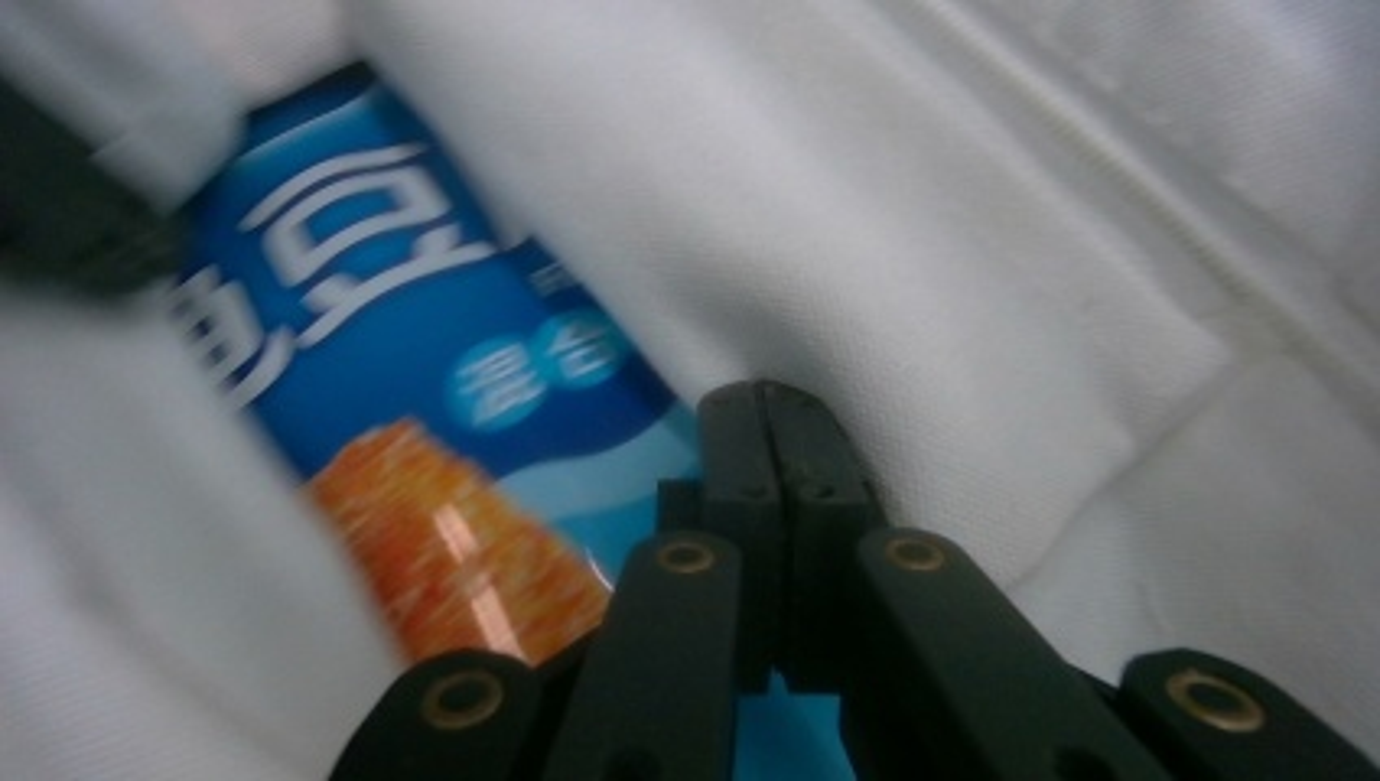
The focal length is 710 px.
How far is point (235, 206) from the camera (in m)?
0.138
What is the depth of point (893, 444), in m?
0.089
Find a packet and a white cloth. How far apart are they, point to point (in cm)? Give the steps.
Packet: pixel (473, 414), depth ≈ 11.8 cm
White cloth: pixel (991, 216), depth ≈ 10.0 cm
Gap in the image plane ≈ 8.4 cm
Depth gap = 11.8 − 10.0 = 1.8 cm
Distance = √(gap in the image plane² + depth gap²) = √(8.4² + 1.8²) = 8.6 cm
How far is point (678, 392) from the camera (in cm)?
11.1
